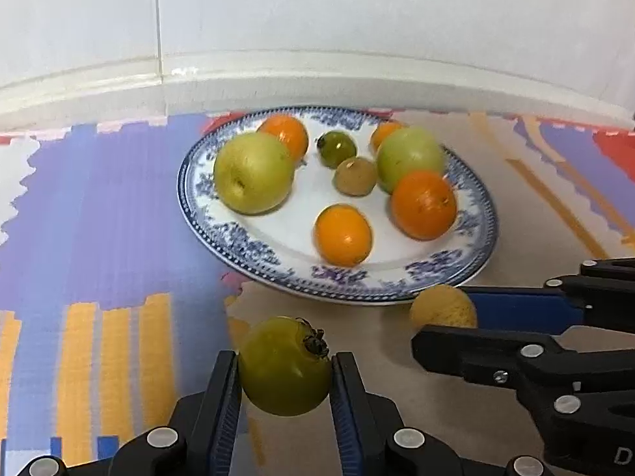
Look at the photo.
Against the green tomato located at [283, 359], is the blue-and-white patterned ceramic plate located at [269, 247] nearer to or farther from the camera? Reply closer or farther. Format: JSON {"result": "farther"}
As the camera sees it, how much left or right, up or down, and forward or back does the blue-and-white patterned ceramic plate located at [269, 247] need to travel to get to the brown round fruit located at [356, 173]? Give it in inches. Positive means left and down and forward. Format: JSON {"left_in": -2.1, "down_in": -1.9, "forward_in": 1.4}
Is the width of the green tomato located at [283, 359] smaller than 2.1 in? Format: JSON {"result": true}
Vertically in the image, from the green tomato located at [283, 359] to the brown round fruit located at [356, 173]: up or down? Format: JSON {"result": "up"}
